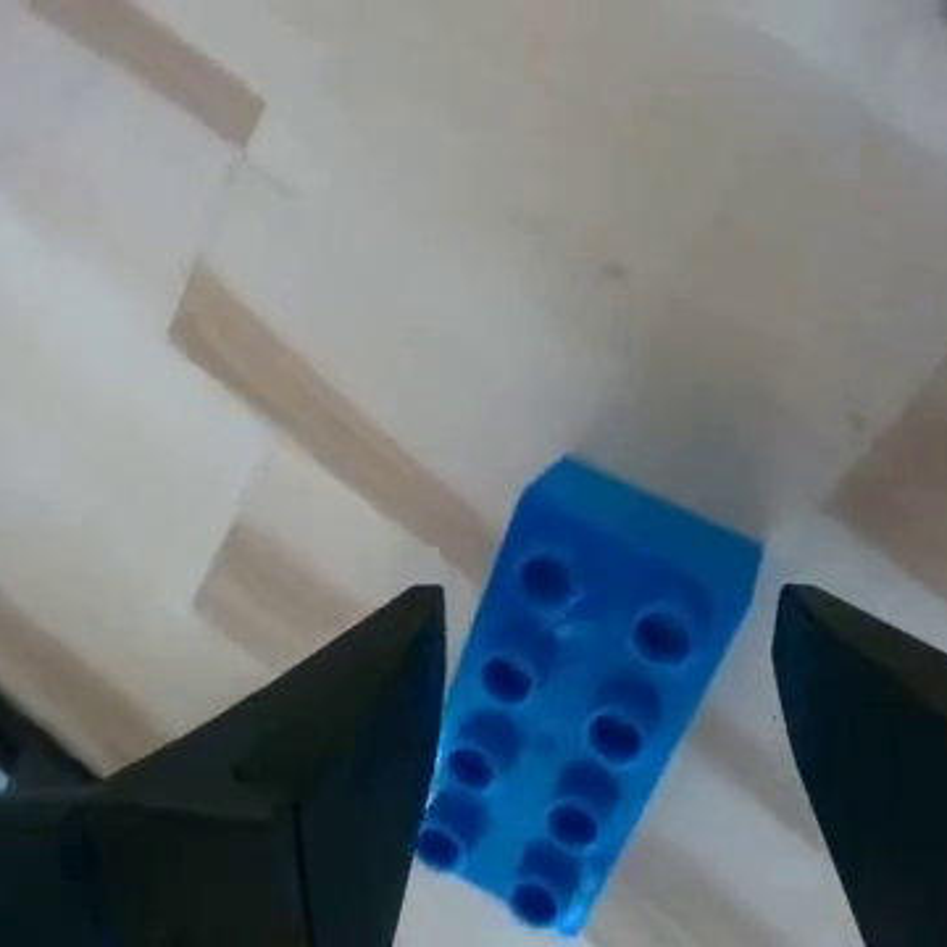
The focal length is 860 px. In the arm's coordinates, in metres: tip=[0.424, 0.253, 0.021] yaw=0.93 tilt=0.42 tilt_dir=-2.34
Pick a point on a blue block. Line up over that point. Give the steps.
Blue block: at (619, 582)
Spot straight below the gripper: (620, 616)
Error right in the picture ≈ -0.001 m
Error up in the picture ≈ 0.004 m
Picture right, in the arm's axes = (cos(yaw), sin(yaw)) = (cos(0.93), sin(0.93)) = (0.598, 0.802)
Picture up, in the arm's axes = (-sin(yaw), cos(yaw)) = (-0.802, 0.598)
Move = error right × picture right + error up × picture up = -0.001 × (0.598, 0.802) + 0.004 × (-0.802, 0.598) = (-0.004, 0.002) m
Goal = tip + move = (0.424, 0.253) + (-0.004, 0.002) = (0.420, 0.255) m
Length of the move = √((-0.004)² + 0.002²) = 0.004 m
Lined up to begin with (within 0.02 m)? 0.004 < 0.02, so yes
